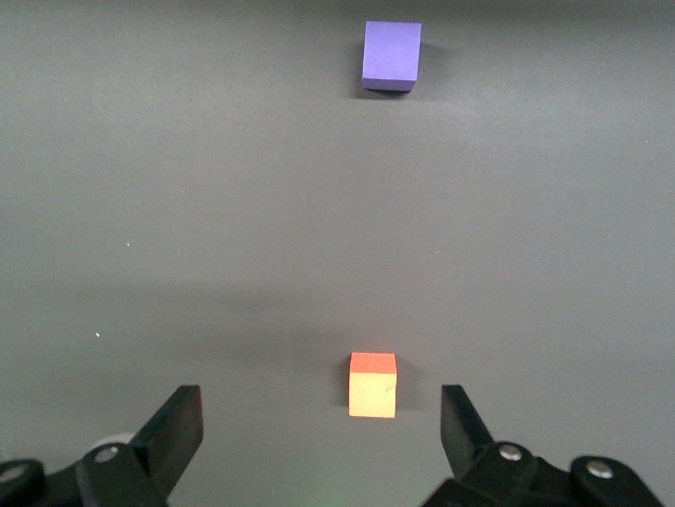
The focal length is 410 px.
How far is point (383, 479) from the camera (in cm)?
61.2
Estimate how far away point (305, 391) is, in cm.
59.4
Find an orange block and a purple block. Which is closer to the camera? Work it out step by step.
Orange block: at (371, 386), depth ≈ 52.3 cm
Purple block: at (390, 55), depth ≈ 44.8 cm
Compare the depths: 44.8 < 52.3
Closer: purple block
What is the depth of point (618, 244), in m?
0.52
